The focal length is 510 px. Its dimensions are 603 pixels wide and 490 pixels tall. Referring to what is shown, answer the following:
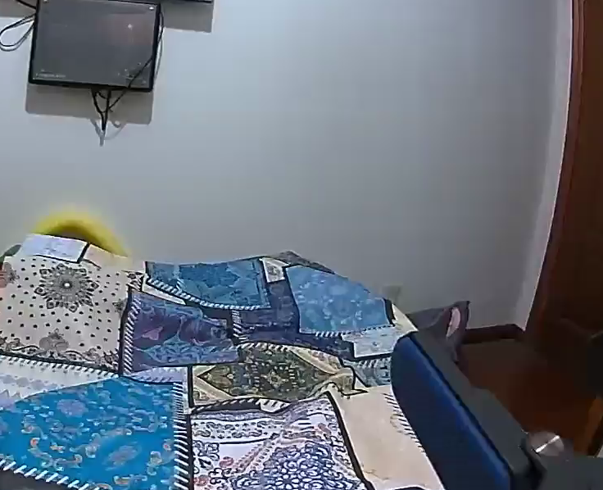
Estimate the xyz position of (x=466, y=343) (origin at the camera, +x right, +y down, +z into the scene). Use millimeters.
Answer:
(825, 486, 2361)

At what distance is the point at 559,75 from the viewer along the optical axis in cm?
215.0

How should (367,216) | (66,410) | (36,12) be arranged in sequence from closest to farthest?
(66,410) → (36,12) → (367,216)

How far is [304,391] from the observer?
67.8cm

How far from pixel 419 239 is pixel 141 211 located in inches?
44.40

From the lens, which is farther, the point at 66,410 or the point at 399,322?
the point at 399,322

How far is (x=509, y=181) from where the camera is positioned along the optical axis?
2190mm

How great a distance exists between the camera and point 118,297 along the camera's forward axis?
81.9 cm

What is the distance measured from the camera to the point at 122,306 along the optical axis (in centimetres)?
81.5

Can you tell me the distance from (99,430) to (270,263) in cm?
68.4

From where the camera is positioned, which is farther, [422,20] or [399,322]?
[422,20]

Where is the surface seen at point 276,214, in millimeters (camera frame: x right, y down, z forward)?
(-90, -110, 1812)

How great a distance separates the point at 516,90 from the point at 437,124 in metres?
0.50

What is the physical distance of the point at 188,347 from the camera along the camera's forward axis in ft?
2.76

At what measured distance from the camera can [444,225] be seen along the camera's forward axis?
210.8 centimetres

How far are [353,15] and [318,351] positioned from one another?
1.36m

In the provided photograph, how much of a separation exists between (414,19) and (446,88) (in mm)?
309

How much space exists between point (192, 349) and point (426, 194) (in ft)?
4.72

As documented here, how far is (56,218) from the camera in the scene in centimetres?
153.3

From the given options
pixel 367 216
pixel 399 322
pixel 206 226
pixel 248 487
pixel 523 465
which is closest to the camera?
pixel 523 465

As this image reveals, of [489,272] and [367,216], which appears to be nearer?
[367,216]

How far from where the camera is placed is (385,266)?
80.84 inches

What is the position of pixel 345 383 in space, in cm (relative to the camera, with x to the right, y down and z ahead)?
(6.6, 19.1, 68.1)
